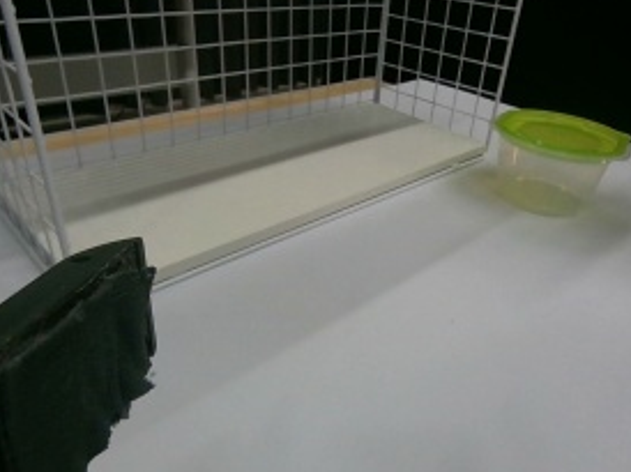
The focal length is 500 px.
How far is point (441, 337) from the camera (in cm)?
27.5
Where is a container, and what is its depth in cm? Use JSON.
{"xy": [544, 173], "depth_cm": 39.1}
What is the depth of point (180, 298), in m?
0.283
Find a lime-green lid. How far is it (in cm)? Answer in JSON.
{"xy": [579, 134], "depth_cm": 42.0}
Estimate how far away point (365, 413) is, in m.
0.226
